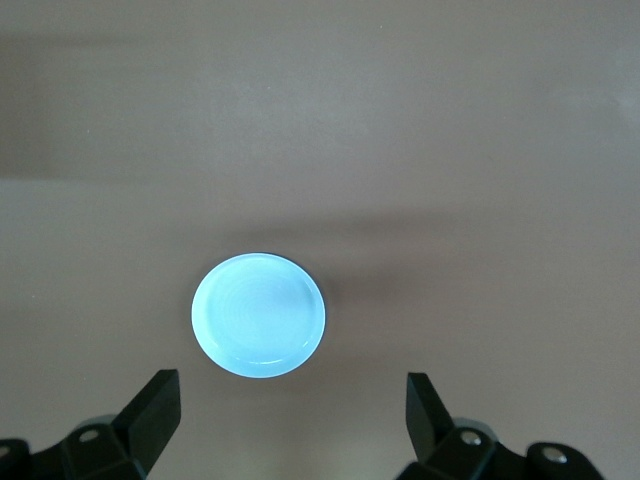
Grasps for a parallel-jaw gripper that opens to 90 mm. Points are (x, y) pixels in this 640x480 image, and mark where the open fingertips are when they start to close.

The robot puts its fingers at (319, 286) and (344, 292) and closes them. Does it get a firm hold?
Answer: No

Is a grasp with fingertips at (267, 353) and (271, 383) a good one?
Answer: Yes

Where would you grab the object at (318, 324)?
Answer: [[304, 330], [328, 337]]

